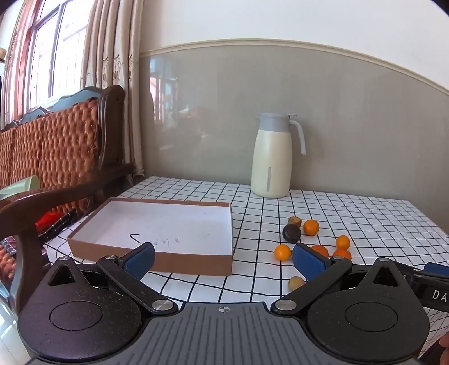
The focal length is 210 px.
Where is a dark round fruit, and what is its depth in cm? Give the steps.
Pixel: (290, 232)
Edges: (291, 224), (291, 243)
Size in pixels = 243 - 224 = 19 px
Real size: about 4.2 cm
Distance = focal length * real size / size in pixels = 210 * 4.2 / 19 = 46.4 cm
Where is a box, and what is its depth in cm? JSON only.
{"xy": [190, 235], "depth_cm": 45.9}
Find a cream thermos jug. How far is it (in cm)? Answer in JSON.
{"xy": [273, 156], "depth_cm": 63.5}
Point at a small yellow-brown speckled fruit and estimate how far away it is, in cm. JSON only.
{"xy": [295, 282], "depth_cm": 30.0}
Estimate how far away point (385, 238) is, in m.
0.428
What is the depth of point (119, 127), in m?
0.771
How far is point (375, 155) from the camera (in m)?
0.673
